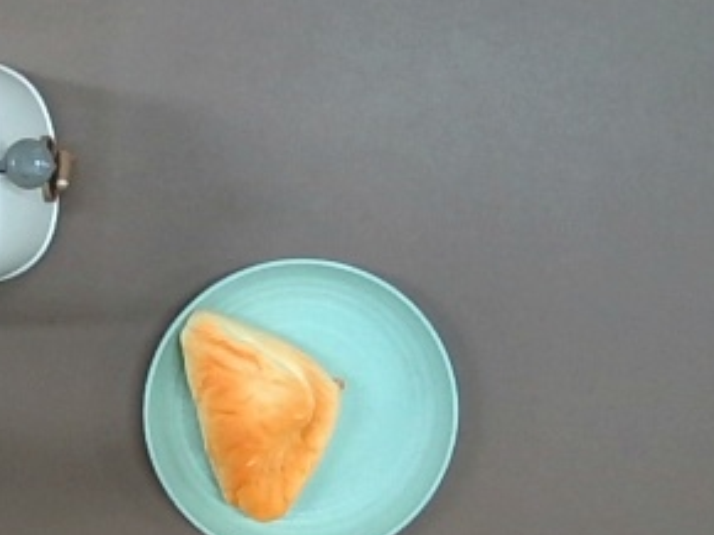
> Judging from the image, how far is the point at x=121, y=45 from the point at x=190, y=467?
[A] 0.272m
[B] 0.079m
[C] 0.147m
[A] 0.272m
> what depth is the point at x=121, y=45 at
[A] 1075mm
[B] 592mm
[B] 592mm
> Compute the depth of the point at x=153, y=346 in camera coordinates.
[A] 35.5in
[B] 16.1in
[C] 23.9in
[C] 23.9in
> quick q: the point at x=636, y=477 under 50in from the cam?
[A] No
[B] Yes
[B] Yes
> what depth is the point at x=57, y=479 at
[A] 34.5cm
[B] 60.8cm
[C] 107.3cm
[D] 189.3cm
[B] 60.8cm
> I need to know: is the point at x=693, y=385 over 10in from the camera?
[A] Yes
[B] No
[A] Yes
